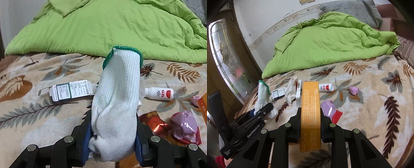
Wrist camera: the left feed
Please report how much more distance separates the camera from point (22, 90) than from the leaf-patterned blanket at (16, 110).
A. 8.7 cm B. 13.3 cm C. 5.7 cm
C. 5.7 cm
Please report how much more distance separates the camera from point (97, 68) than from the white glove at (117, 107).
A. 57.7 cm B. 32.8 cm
B. 32.8 cm
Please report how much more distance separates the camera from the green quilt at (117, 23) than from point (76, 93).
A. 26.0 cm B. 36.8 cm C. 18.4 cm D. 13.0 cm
A. 26.0 cm
